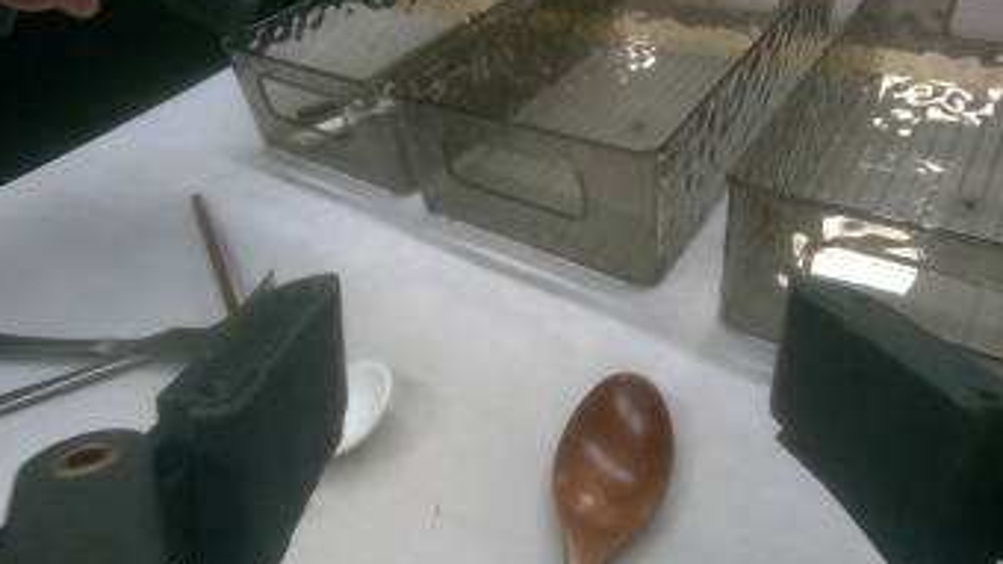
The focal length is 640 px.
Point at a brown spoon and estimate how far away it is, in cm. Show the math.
Position in the image: (618, 450)
Opposite edges: (556, 499), (662, 499)
Size in pixels = 662 − 556 = 106 px
Physical size ≈ 3.6 cm
Depth = focal length × physical size / size in pixels = 640 × 3.6 / 106 = 21.7 cm
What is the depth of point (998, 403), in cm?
6.5
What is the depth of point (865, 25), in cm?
34.8
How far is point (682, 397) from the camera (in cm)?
25.9
